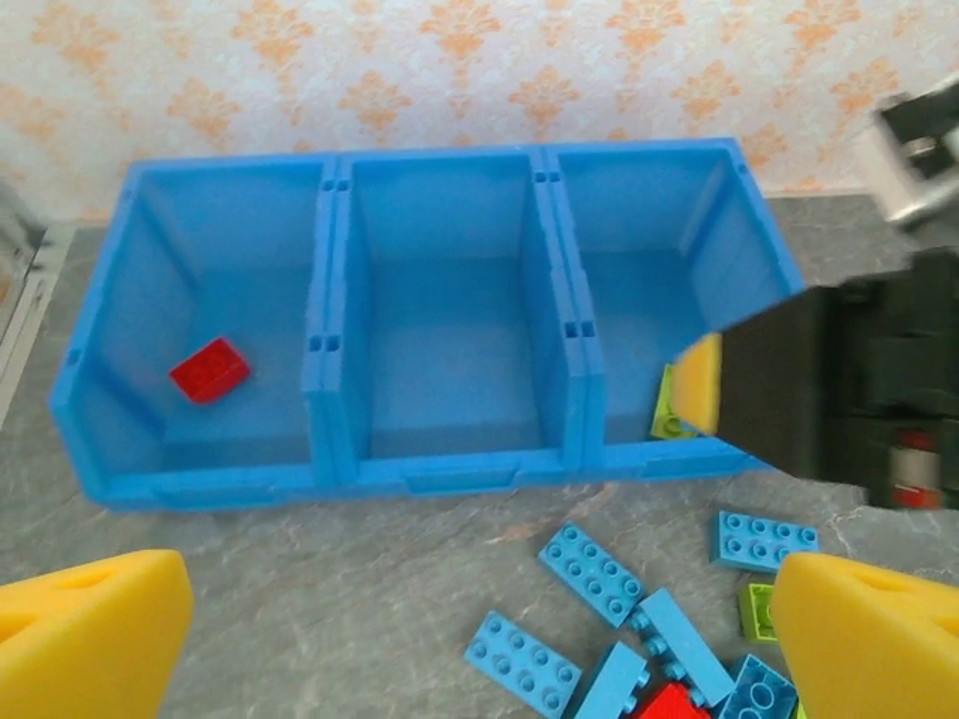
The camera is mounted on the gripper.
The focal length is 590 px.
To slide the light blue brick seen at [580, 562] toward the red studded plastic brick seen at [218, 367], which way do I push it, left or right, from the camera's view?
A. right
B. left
B. left
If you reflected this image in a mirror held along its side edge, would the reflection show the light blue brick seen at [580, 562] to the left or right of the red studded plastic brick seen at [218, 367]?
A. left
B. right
A. left
